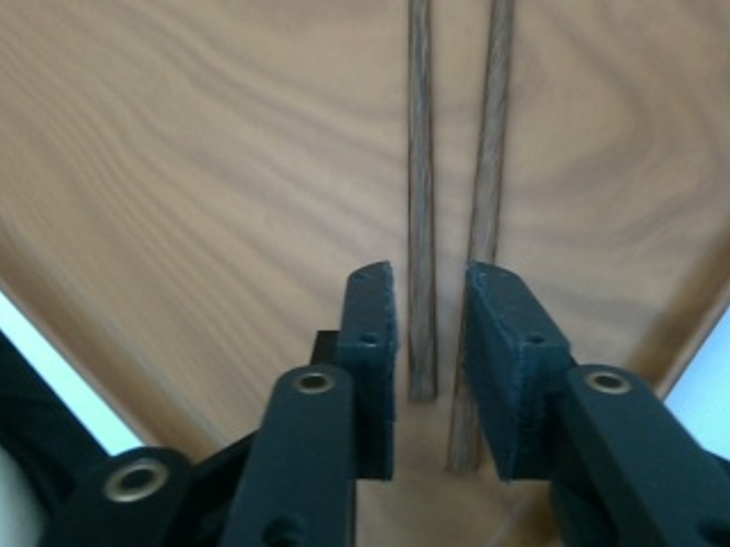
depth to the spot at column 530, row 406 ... 73 millimeters.
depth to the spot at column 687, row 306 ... 115 millimeters.
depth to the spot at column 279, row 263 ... 139 millimeters.
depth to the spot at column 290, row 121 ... 150 millimeters.
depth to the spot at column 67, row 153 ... 161 millimeters.
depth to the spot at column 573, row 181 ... 130 millimeters.
